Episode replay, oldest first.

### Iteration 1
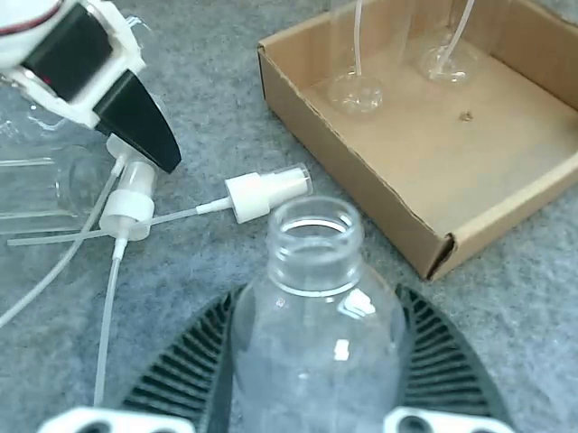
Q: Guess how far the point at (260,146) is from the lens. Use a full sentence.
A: The point at (260,146) is at a depth of 24.0 centimeters.
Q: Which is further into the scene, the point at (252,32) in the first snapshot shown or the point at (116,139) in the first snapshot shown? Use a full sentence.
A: Comparing how far the point at (252,32) in the first snapshot shown and the point at (116,139) in the first snapshot shown are from the camera, the farther is the point at (252,32) in the first snapshot shown.

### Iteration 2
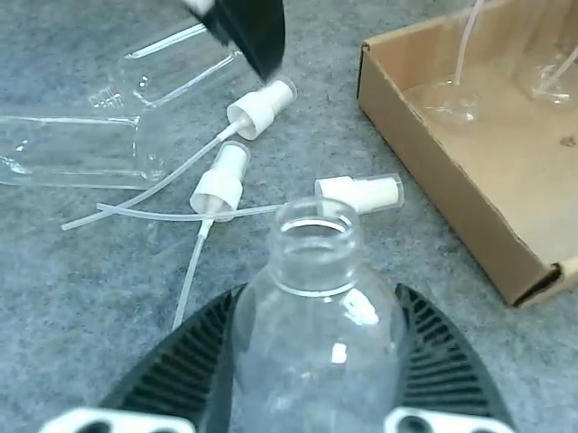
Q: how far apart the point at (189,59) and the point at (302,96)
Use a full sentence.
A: A string stretched from the point at (189,59) to the point at (302,96) would measure 8.9 centimeters.
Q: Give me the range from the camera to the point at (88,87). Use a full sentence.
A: The distance from the camera to the point at (88,87) is 27.3 centimeters.
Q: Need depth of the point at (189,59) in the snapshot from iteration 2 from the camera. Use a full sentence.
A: From where the picture was taken, the point at (189,59) in the snapshot from iteration 2 is about 28.7 centimeters away.
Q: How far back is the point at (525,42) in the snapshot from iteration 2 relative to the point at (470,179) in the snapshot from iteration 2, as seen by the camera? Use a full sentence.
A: The front-to-back separation from the point at (470,179) in the snapshot from iteration 2 back to the point at (525,42) in the snapshot from iteration 2 is 10.5 centimeters.
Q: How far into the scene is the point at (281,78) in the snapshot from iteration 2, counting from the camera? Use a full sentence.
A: The point at (281,78) in the snapshot from iteration 2 has a depth from the camera of 27.1 centimeters.
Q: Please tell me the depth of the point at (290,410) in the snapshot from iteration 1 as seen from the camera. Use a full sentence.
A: The range from the camera to the point at (290,410) in the snapshot from iteration 1 is 10.1 centimeters.
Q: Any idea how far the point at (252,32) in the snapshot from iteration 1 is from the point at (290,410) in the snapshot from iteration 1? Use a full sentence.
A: The point at (252,32) in the snapshot from iteration 1 and the point at (290,410) in the snapshot from iteration 1 are 27.5 centimeters apart.
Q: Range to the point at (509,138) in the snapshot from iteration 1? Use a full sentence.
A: Looking through the camera, the point at (509,138) in the snapshot from iteration 1 is about 23.6 centimeters away.
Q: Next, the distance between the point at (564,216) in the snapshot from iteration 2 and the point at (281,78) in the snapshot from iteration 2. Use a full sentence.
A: The straight-line distance between the point at (564,216) in the snapshot from iteration 2 and the point at (281,78) in the snapshot from iteration 2 is 18.4 centimeters.
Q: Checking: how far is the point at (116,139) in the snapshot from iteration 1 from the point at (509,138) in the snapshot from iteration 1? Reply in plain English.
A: Straight-line distance, the point at (116,139) in the snapshot from iteration 1 to the point at (509,138) in the snapshot from iteration 1: 22.3 centimeters.
